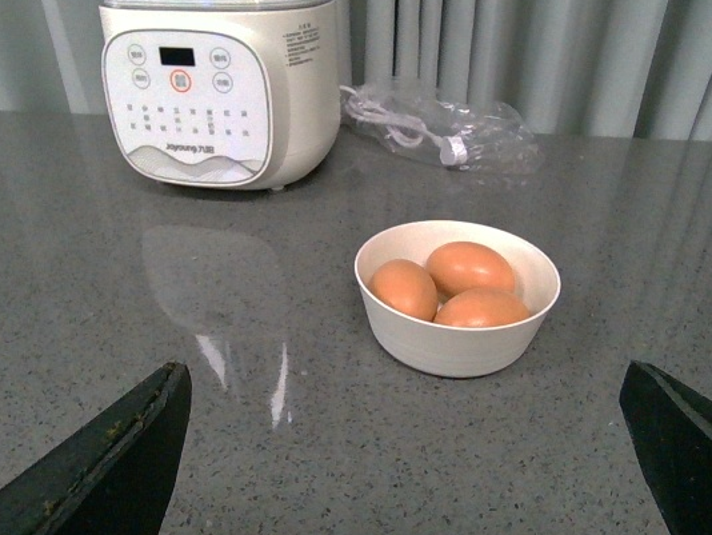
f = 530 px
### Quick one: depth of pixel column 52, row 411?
approx. 10.9in

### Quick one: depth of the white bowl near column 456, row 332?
approx. 10.6in

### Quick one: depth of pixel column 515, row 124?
approx. 22.8in

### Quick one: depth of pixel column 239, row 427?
approx. 10.6in

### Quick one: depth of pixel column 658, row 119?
approx. 27.3in

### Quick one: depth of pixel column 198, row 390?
approx. 11.5in

